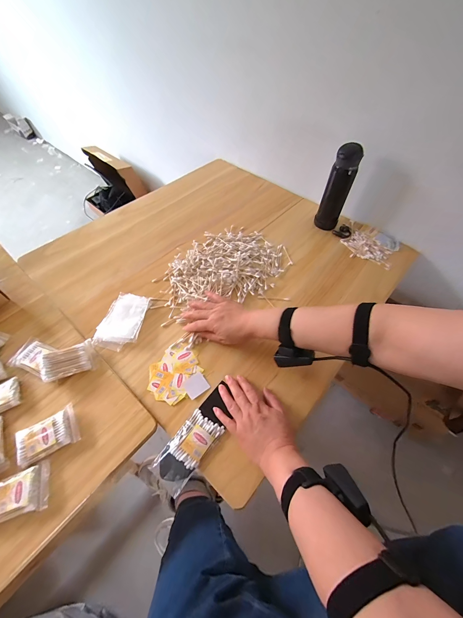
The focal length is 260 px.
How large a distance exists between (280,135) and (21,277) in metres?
0.886

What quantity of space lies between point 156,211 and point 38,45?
1.371 m

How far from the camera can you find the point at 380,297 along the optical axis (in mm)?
652

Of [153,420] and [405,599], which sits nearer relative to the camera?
[405,599]

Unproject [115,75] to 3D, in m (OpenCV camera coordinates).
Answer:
(-0.567, -1.139, 1.248)

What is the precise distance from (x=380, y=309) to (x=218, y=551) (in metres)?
0.397

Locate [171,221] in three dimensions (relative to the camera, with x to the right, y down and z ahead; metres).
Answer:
(-0.190, -0.278, 0.810)

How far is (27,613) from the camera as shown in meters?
0.636

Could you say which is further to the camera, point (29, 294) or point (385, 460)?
point (385, 460)

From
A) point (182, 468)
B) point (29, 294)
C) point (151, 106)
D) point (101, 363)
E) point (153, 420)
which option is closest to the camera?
point (182, 468)

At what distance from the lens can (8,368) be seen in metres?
0.496

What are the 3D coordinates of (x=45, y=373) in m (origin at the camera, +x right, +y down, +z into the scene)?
(-0.335, 0.117, 0.460)

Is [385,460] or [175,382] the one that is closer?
[175,382]

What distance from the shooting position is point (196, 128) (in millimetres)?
1192

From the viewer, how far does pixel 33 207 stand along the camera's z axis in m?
1.797

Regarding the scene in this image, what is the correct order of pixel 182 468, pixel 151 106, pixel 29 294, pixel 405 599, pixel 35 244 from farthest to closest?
1. pixel 35 244
2. pixel 151 106
3. pixel 29 294
4. pixel 182 468
5. pixel 405 599

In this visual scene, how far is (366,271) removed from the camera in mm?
688

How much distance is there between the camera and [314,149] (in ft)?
2.788

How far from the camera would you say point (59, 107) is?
5.404 ft

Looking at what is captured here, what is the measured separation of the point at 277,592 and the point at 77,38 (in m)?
1.986

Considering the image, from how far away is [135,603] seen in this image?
685 mm

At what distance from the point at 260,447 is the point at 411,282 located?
72.4 cm

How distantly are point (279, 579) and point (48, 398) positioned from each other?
0.484 meters
